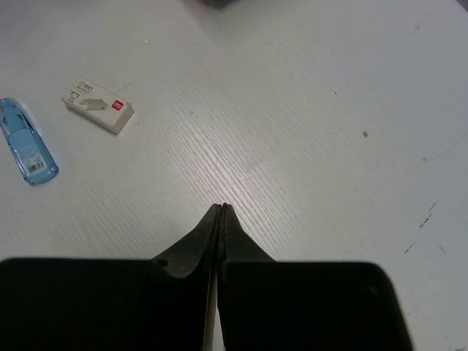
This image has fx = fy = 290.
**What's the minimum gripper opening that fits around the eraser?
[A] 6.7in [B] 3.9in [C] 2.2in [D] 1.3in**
D

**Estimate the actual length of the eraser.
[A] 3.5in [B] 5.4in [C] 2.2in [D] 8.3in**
C

